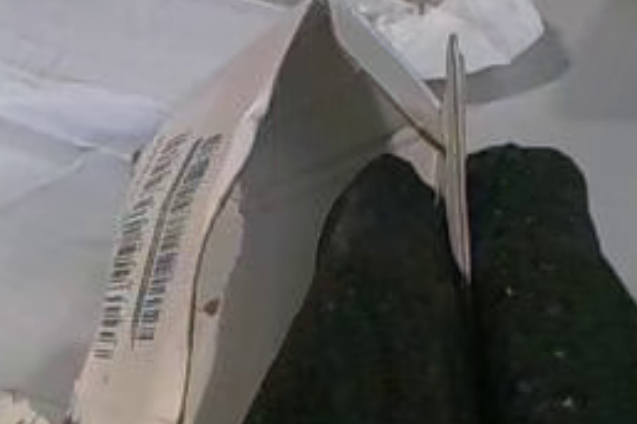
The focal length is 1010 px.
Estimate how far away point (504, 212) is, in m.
0.082
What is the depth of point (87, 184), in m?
0.158
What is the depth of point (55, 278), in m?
0.150
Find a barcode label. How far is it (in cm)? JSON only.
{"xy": [149, 234], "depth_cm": 11.5}
